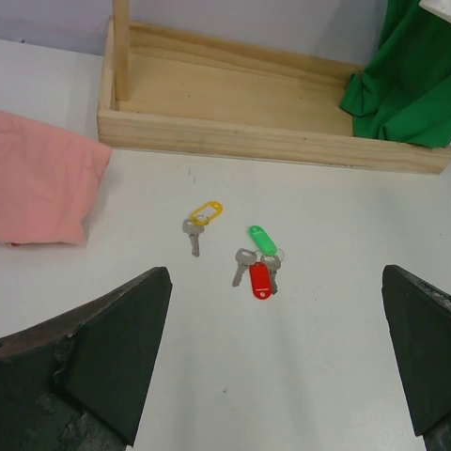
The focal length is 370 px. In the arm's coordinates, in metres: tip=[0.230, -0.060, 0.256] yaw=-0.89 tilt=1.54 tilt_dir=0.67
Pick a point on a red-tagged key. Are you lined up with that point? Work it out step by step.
Red-tagged key: pixel (259, 279)
Spot straight below the gripper: (199, 404)
Offset right in the picture ≈ 0.053 m
Offset up in the picture ≈ 0.137 m
Picture right, in the arm's axes = (cos(yaw), sin(yaw)) = (cos(-0.89), sin(-0.89)) = (0.629, -0.777)
Picture up, in the arm's axes = (-sin(yaw), cos(yaw)) = (0.777, 0.629)
Move = offset right × picture right + offset up × picture up = 0.053 × (0.629, -0.777) + 0.137 × (0.777, 0.629) = (0.140, 0.045) m
New position = tip + move = (0.230, -0.060) + (0.140, 0.045) = (0.370, -0.015) m
Distance to move = √(0.140² + 0.045²) = 0.147 m
Lined up (within 0.02 m)? 0.147 ≥ 0.02, so no
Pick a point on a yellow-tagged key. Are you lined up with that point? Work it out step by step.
Yellow-tagged key: pixel (203, 217)
Spot straight below the gripper: (199, 404)
Offset right in the picture ≈ -0.022 m
Offset up in the picture ≈ 0.212 m
Picture right, in the arm's axes = (cos(yaw), sin(yaw)) = (cos(-0.89), sin(-0.89)) = (0.629, -0.777)
Picture up, in the arm's axes = (-sin(yaw), cos(yaw)) = (0.777, 0.629)
Move = offset right × picture right + offset up × picture up = -0.022 × (0.629, -0.777) + 0.212 × (0.777, 0.629) = (0.151, 0.150) m
New position = tip + move = (0.230, -0.060) + (0.151, 0.150) = (0.381, 0.090) m
Distance to move = √(0.151² + 0.150²) = 0.213 m
Lined up (within 0.02 m)? 0.213 ≥ 0.02, so no
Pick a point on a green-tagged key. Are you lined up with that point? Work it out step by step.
Green-tagged key: pixel (264, 239)
Spot straight below the gripper: (199, 404)
Offset right in the picture ≈ 0.056 m
Offset up in the picture ≈ 0.194 m
Picture right, in the arm's axes = (cos(yaw), sin(yaw)) = (cos(-0.89), sin(-0.89)) = (0.629, -0.777)
Picture up, in the arm's axes = (-sin(yaw), cos(yaw)) = (0.777, 0.629)
Move = offset right × picture right + offset up × picture up = 0.056 × (0.629, -0.777) + 0.194 × (0.777, 0.629) = (0.186, 0.079) m
New position = tip + move = (0.230, -0.060) + (0.186, 0.079) = (0.416, 0.019) m
Distance to move = √(0.186² + 0.079²) = 0.202 m
Lined up (within 0.02 m)? 0.202 ≥ 0.02, so no
